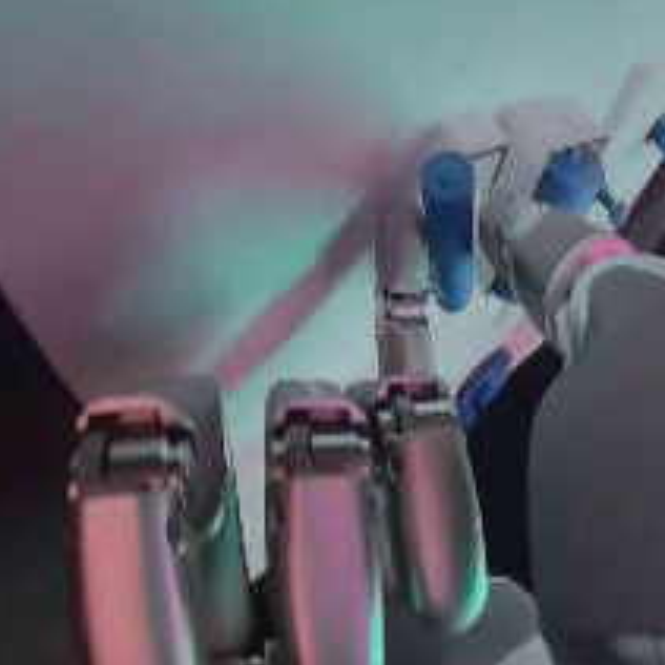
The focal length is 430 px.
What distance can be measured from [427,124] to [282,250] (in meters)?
0.048

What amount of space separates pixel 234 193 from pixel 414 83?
4.9 centimetres

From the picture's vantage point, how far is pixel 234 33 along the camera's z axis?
0.073m

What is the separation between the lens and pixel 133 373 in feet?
0.376

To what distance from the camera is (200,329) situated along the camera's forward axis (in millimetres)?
119

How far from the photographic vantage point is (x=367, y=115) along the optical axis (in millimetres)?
101

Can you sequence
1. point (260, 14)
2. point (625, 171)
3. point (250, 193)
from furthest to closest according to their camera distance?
point (625, 171)
point (250, 193)
point (260, 14)

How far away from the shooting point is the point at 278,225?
0.111 meters

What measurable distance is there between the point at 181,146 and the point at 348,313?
86 mm

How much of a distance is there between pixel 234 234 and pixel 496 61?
0.081m

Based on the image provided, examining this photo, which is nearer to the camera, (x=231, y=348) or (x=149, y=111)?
(x=149, y=111)

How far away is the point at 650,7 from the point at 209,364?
190 millimetres

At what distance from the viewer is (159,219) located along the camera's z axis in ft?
0.296

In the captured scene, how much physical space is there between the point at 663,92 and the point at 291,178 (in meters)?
0.205

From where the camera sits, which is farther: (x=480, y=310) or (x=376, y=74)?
(x=480, y=310)

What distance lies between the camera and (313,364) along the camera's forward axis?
16.7 centimetres

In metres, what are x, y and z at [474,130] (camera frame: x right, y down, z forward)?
(0.039, -0.048, 0.115)

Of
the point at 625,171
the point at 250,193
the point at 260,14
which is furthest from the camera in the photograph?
the point at 625,171

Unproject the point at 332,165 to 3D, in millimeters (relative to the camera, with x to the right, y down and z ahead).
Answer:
(-1, -34, 106)

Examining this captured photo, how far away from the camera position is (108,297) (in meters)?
0.095

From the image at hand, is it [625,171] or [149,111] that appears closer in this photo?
[149,111]

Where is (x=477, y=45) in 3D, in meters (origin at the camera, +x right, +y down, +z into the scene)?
(0.035, -0.062, 0.099)

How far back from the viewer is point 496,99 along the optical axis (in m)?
0.117
